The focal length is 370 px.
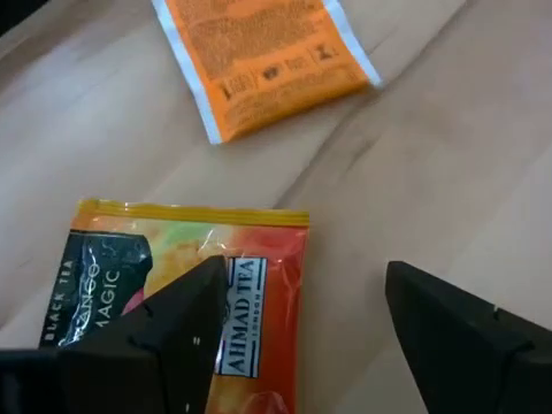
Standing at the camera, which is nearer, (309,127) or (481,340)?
(481,340)

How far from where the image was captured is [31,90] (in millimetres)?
134

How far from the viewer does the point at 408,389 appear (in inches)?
3.89

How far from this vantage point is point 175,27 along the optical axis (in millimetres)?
132

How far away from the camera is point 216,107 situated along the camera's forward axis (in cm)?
12.4

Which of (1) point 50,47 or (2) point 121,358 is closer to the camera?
(2) point 121,358

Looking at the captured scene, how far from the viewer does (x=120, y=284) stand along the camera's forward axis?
107mm

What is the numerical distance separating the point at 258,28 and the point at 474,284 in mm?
108

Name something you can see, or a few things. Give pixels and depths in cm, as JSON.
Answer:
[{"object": "dark label", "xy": [115, 271], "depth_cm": 10.8}, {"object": "bright orange sachet", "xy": [267, 58], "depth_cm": 12.6}]

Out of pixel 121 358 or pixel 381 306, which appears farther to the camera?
pixel 381 306

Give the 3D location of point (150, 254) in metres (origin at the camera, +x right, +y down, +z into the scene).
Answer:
(-0.037, 0.014, 0.109)

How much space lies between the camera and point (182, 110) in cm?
12.8

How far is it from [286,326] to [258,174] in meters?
0.05

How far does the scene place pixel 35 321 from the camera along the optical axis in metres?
0.11

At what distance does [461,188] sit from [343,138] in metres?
0.04

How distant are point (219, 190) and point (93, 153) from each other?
4.6 cm

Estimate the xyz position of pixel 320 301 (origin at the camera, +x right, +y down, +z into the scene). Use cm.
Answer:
(1.3, 2.7, 10.7)

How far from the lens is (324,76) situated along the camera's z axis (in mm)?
124
